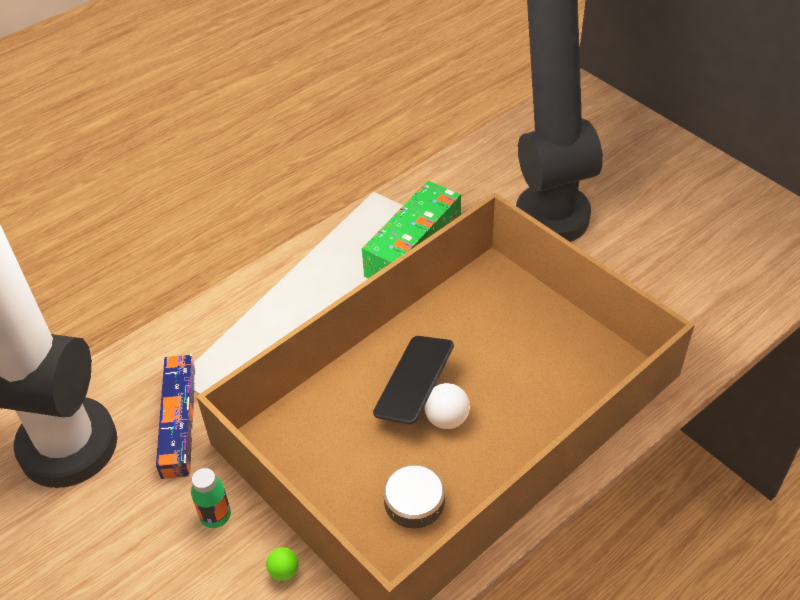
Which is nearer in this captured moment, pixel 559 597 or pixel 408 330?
pixel 408 330

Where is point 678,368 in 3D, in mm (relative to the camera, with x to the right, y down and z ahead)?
(422, 104, 1529)

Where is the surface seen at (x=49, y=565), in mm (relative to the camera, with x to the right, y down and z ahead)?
(-476, 361, 1370)

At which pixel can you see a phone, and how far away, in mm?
[413,379], 1493 mm

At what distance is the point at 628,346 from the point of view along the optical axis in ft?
5.219

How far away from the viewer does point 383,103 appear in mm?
3372

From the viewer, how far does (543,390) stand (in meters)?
1.538

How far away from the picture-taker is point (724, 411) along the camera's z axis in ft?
7.545

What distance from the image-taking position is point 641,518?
2316 millimetres

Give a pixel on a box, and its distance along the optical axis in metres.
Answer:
(411, 226), 1.686 metres

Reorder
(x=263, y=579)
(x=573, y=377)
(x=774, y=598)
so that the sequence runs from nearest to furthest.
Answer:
(x=263, y=579) < (x=573, y=377) < (x=774, y=598)

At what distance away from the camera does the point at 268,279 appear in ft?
5.621

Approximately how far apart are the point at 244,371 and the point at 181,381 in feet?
0.462

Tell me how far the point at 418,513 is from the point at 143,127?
7.572 feet

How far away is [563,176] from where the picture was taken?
164.5 cm

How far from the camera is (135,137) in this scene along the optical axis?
129.49 inches

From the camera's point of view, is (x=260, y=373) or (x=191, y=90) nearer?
(x=260, y=373)

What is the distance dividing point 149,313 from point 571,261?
5.011ft

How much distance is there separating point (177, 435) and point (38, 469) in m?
0.198
